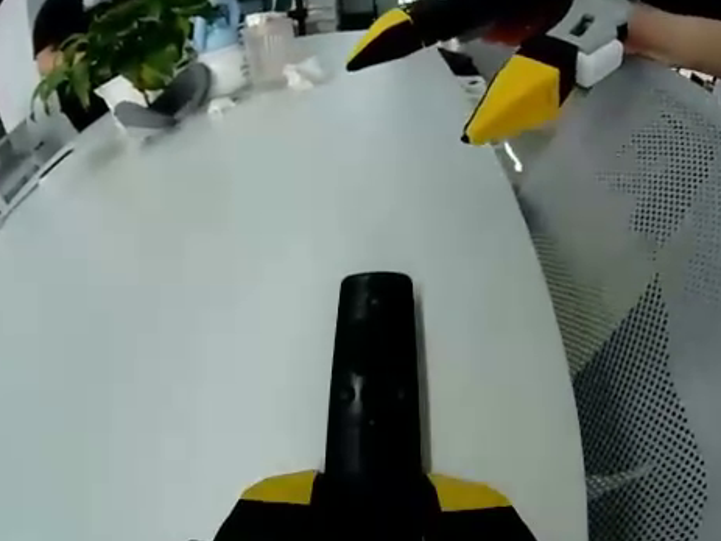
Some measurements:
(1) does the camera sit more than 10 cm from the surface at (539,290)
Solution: Yes.
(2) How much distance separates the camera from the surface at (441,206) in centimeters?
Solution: 23.3 cm.
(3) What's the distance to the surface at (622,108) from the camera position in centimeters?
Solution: 15.3 cm.
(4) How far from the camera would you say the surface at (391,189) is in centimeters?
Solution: 25.0 cm.
